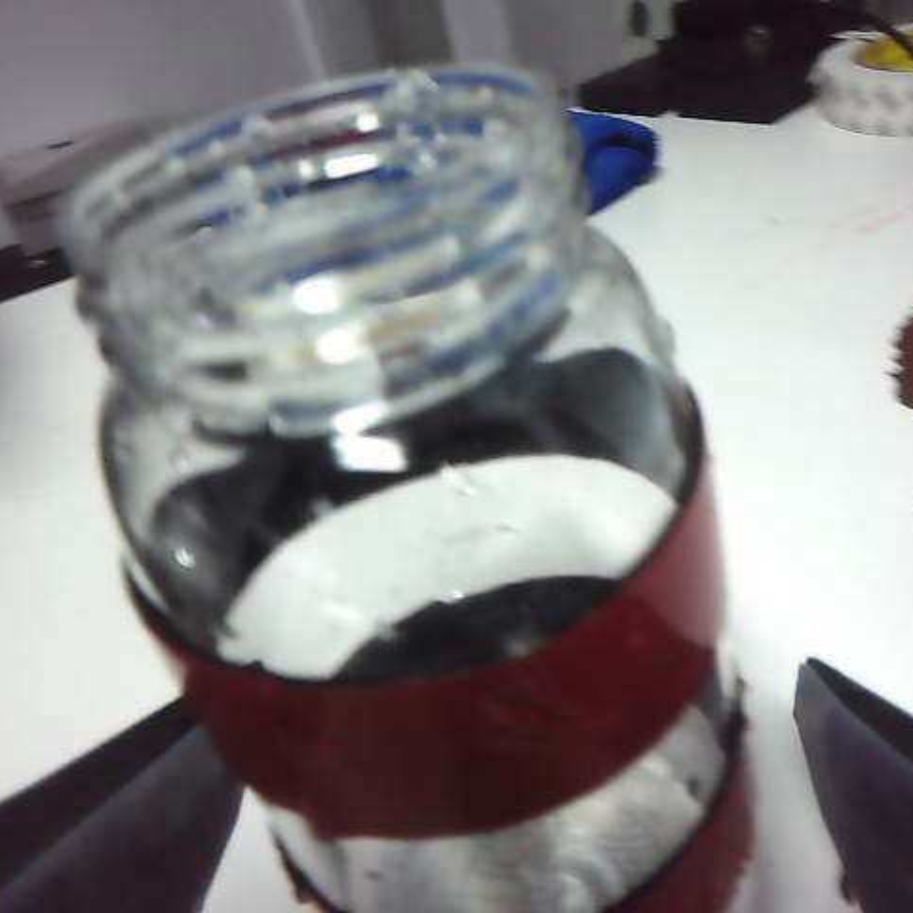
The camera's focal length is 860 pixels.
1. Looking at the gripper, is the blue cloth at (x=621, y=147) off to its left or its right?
right
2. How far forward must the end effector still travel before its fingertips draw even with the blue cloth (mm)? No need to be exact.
372
